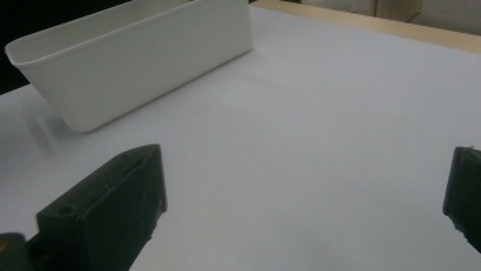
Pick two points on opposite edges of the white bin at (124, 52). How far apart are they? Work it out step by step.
Actual span ~ 25.7 cm
Edges: (38, 91), (247, 4)
Span in the image = sqrt((247 - 38)**2 + (91 - 4)**2) = 226 px
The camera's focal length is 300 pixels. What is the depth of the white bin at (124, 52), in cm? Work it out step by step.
Depth = focal length * actual span / span in the image = 300 * 25.7 / 226 = 34.1 cm
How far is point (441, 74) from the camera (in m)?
0.334
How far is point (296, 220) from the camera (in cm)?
22.0
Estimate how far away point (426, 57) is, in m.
0.367
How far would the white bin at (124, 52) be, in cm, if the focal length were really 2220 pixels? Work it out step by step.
Depth = focal length * actual span / span in the image = 2220 * 25.7 / 226 = 252.5 cm
